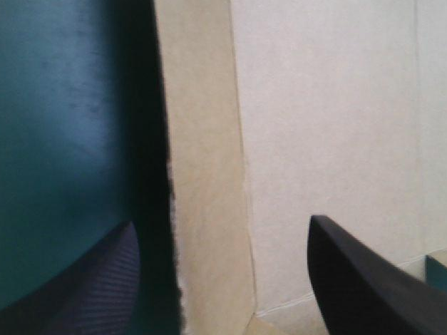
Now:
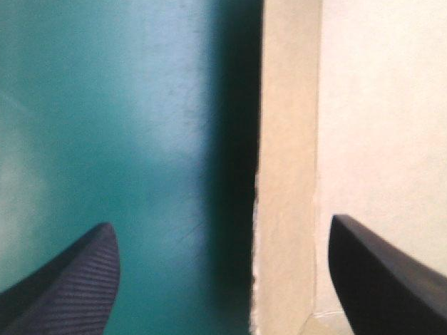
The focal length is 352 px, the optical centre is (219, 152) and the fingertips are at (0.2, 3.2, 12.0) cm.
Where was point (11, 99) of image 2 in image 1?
out of view
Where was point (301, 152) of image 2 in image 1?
[224, 135]
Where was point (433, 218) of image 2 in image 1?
[366, 197]
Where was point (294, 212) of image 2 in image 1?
[223, 204]
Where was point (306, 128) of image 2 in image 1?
[226, 106]
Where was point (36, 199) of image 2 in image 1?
out of view
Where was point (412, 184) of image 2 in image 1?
[343, 163]
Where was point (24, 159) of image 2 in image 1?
out of view
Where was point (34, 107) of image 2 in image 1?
out of view
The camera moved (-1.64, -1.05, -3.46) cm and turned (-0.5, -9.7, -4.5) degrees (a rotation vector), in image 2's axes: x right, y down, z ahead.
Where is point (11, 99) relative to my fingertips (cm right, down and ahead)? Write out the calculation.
Match in image 1: out of view, so can't triangulate
Depth by eye ≈ 21.4 cm
Right of the camera = (x - centre x) × depth / focal length = (11 - 219) × 21.4 / 352 = -12.6 cm
Down from the camera = (y - centre y) × depth / focal length = (99 - 152) × 21.4 / 352 = -3.2 cm
From the fingertips = (right, down, depth) - fingertips = (-12.6, -3.2, 21.4) - (0.2, 3.2, 12.0) = (-12.8, -6.4, 9.4) cm
Between the fingers? no
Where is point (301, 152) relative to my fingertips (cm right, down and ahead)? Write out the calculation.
Match in image 1: (224, 135)
Lens distortion: small
Without the rotation = (224, 135) rotated by (0.5, 9.7, 4.5) degrees = (286, 134)
Parallax in y = 134 - 152 = -18 px
Pixels from centre = 134 - 152 = -18 px
Depth = (focal length × move down - pixels from centre × move ahead) / parallax = (352 × (-1.05) - (-18) × (-3.46)) / (-18) = (-369.6 - 62.28) / (-18) = -431.88 / (-18) = 24.0 cm
Right of the camera = (x - centre x) × depth / focal length = (301 - 219) × 24.0 / 352 = 5.6 cm
Down from the camera = (y - centre y) × depth / focal length = (152 - 152) × 24.0 / 352 = 0.0 cm
From the fingertips = (right, down, depth) - fingertips = (5.6, 0.0, 24.0) - (0.2, 3.2, 12.0) = (5.4, -3.2, 12.0) cm
Between the fingers? no
